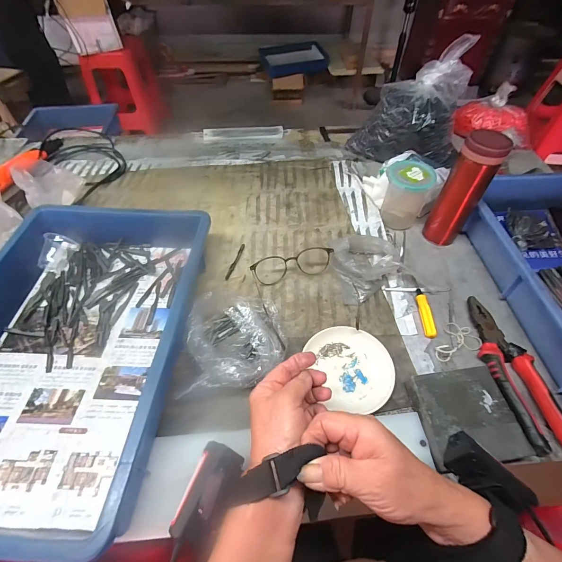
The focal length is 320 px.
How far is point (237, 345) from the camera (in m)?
0.402
